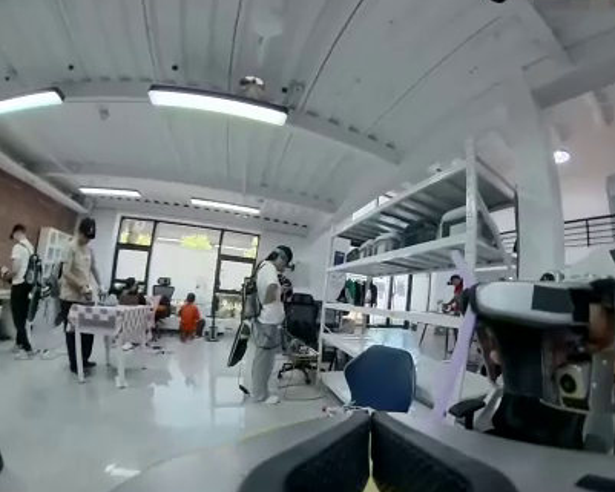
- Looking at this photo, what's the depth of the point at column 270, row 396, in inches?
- 85.3 in
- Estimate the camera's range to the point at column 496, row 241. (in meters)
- 1.071 m
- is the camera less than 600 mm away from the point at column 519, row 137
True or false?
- false
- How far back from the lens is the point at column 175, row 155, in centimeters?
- 354.7 cm
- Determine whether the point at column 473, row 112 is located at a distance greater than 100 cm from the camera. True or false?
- true
